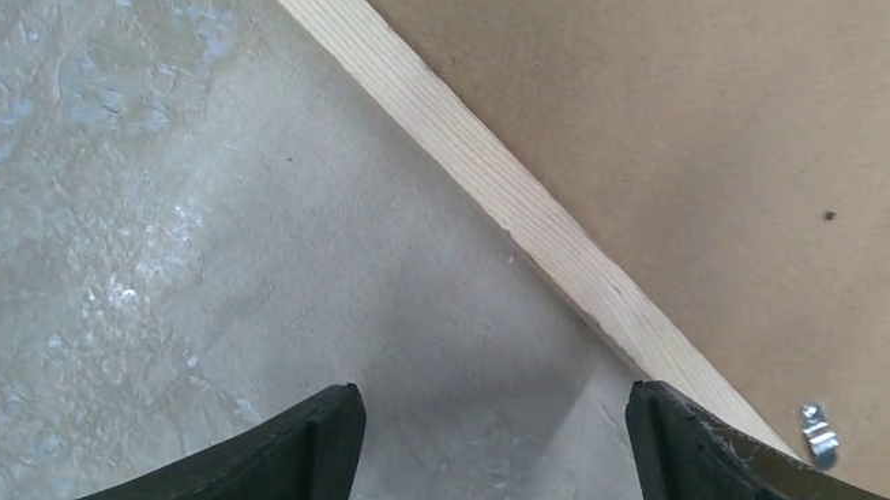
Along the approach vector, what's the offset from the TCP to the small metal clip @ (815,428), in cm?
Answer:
1.4
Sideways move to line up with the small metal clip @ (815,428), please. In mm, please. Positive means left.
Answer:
-100
